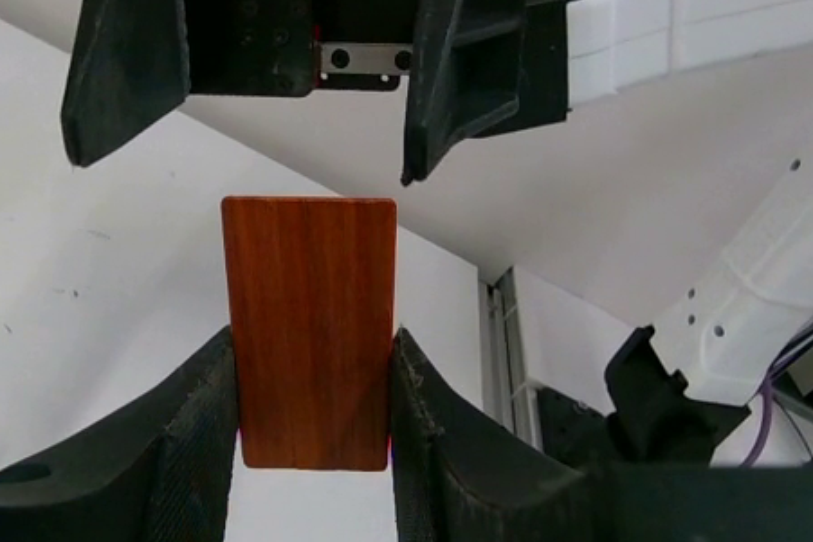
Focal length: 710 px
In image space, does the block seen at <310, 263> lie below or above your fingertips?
Above

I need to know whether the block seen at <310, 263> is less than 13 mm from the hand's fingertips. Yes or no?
No

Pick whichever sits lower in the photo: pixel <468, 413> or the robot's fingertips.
Pixel <468, 413>

